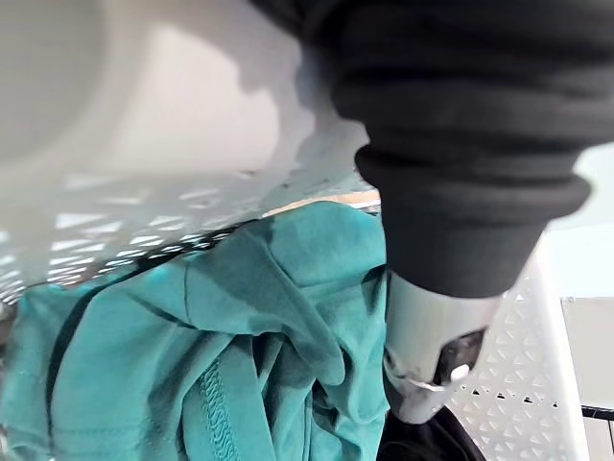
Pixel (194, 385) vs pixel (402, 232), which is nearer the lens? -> Pixel (402, 232).
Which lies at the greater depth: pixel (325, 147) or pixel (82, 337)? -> Pixel (82, 337).
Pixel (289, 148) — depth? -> Approx. 0.070m.
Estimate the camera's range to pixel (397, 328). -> Approx. 0.070m.
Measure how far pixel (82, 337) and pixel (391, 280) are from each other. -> Approx. 0.124m.
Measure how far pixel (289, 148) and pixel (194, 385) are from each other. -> Approx. 0.103m.
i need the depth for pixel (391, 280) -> Approx. 0.069m.
